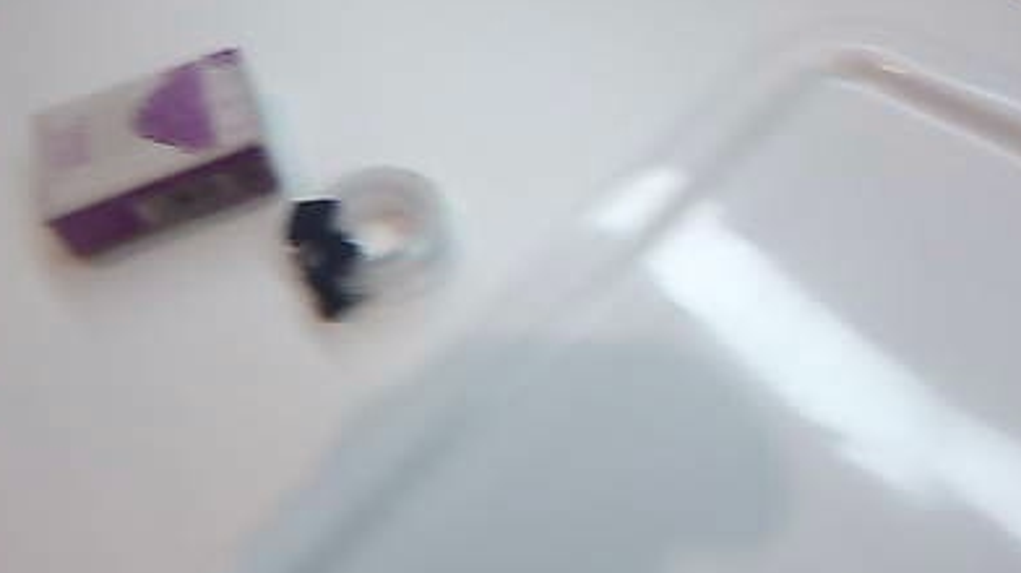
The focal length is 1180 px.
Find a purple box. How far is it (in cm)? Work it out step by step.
Position in the image: (152, 152)
Endpoints: (39, 192), (259, 118)
Size in pixels = √((259 − 39)² + (192 − 118)²) = 232 px
True size ≈ 7.5 cm
Distance from the camera = focal length × true size ÷ size in pixels = 1180 × 7.5 ÷ 232 = 38.1 cm
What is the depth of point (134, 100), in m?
0.406
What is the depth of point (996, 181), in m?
0.359
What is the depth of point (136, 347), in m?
0.378
